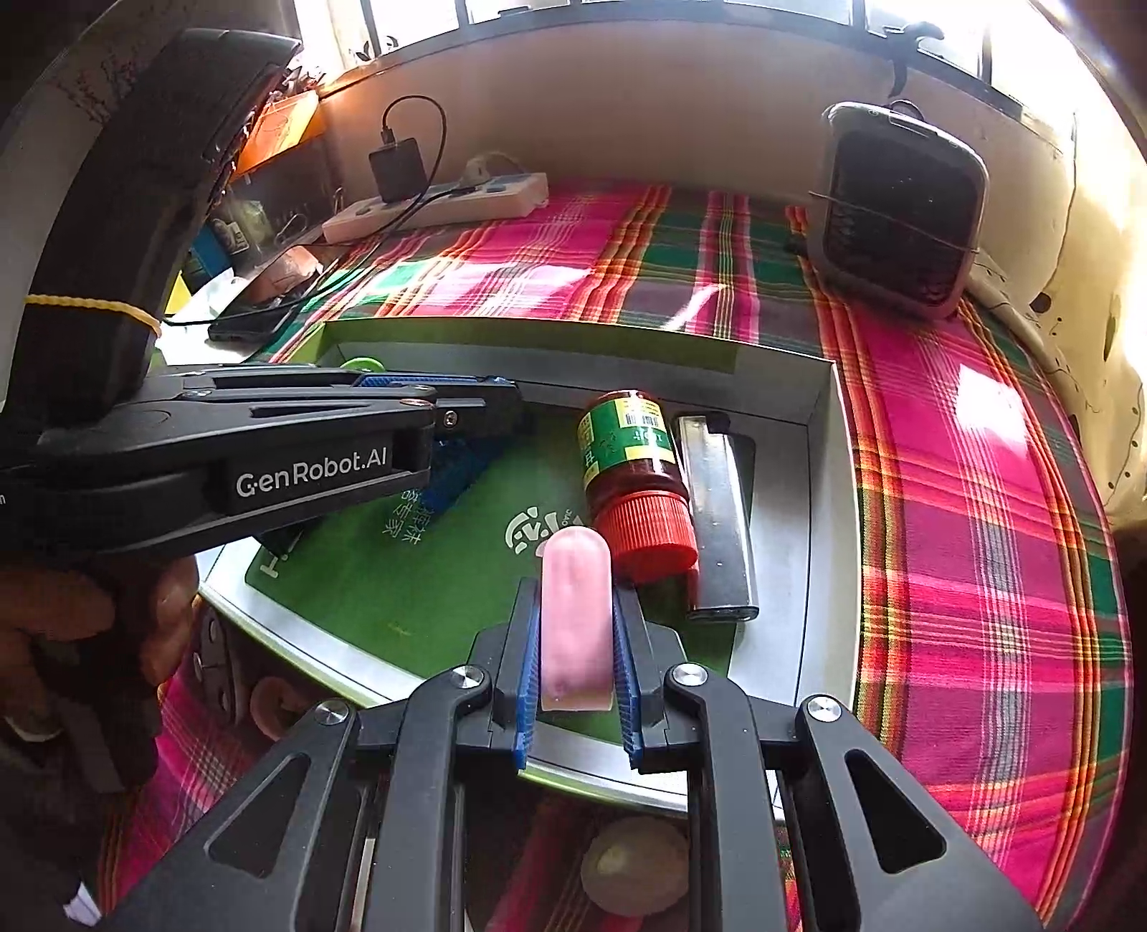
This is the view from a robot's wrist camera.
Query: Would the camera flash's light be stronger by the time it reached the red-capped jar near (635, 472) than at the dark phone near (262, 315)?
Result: yes
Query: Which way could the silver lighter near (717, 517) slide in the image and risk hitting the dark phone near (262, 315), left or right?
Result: left
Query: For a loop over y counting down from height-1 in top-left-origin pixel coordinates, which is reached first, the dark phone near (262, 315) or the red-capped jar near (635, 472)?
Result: the red-capped jar
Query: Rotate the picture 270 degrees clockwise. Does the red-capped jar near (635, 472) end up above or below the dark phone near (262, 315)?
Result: above
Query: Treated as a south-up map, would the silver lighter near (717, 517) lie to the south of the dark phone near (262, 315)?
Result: no
